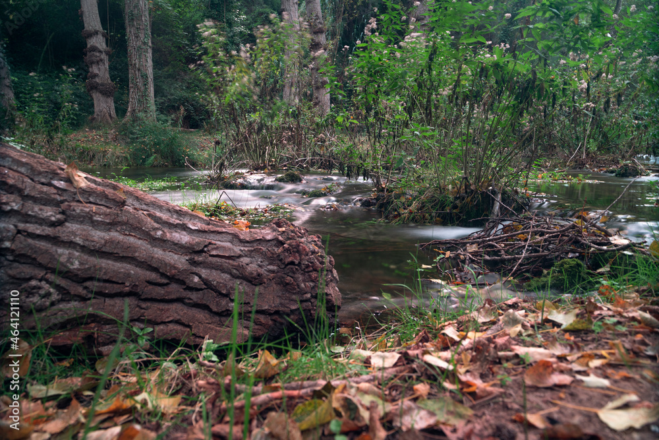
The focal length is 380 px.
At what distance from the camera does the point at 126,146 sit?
513 inches

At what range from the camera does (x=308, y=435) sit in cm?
104

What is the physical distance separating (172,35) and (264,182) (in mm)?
19962

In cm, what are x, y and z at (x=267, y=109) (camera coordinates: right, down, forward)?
(-151, -266, 908)

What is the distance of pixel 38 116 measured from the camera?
8.41 m

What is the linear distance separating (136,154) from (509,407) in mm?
13592

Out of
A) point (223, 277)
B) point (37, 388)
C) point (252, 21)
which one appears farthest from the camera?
point (252, 21)

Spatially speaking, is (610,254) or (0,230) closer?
(0,230)

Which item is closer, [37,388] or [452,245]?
[37,388]

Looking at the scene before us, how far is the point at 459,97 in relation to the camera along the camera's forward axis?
15.7ft

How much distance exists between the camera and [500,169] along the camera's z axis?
479 centimetres

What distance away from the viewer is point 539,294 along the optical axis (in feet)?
8.27

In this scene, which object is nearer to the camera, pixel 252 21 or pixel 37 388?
pixel 37 388

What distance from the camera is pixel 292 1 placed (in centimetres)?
1295

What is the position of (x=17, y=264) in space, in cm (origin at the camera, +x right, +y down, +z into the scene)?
(-132, 19, 158)

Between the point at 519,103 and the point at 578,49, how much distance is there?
2.68 ft

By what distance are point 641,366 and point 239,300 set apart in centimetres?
164

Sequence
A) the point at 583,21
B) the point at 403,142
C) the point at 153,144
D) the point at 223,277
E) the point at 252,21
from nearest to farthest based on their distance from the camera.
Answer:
1. the point at 223,277
2. the point at 583,21
3. the point at 403,142
4. the point at 153,144
5. the point at 252,21

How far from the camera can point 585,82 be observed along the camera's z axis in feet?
21.0

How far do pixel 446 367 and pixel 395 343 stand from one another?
68cm

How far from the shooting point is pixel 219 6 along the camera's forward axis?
939 inches

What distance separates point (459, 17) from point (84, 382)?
14.1 feet

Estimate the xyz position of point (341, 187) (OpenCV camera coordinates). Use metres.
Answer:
(0.24, -0.69, 7.88)
